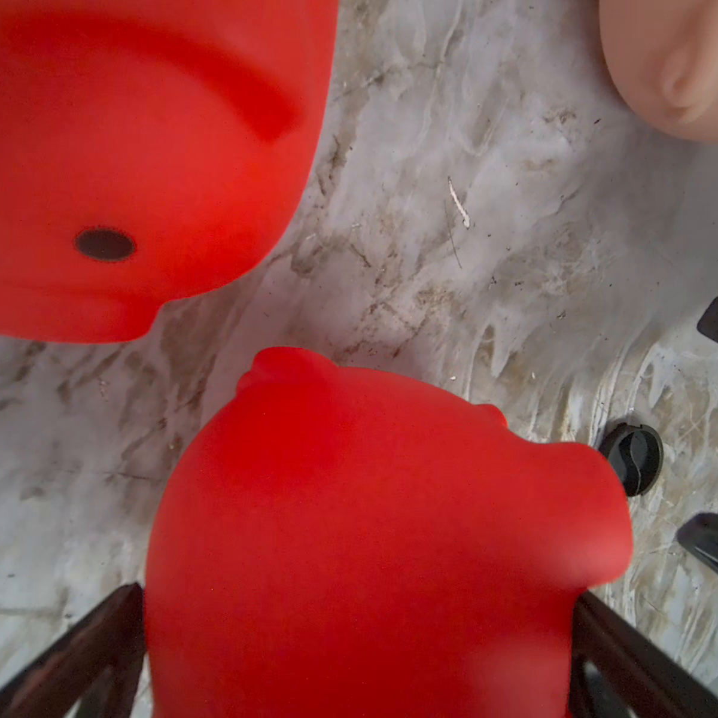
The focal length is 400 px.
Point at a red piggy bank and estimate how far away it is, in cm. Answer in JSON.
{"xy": [379, 547], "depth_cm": 7.4}
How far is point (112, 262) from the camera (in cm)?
6.2
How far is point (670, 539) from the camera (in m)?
0.22
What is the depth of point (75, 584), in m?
0.14
